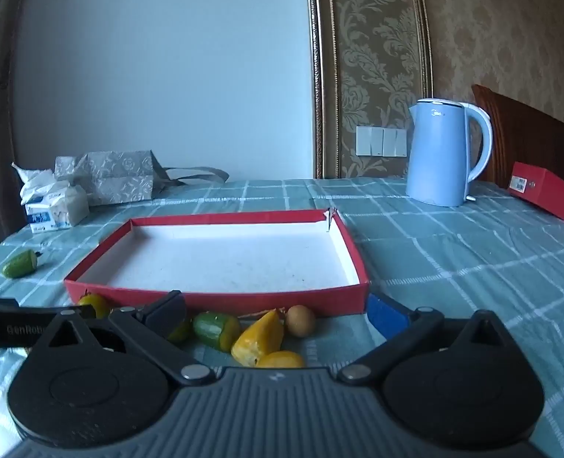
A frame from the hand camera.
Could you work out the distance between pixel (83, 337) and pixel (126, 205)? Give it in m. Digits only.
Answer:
0.594
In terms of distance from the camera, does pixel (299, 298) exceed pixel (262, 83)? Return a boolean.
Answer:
false
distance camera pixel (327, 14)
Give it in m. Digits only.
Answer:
0.624
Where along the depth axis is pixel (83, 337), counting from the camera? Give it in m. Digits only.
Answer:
0.059
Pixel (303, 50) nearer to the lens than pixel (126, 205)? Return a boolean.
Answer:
false
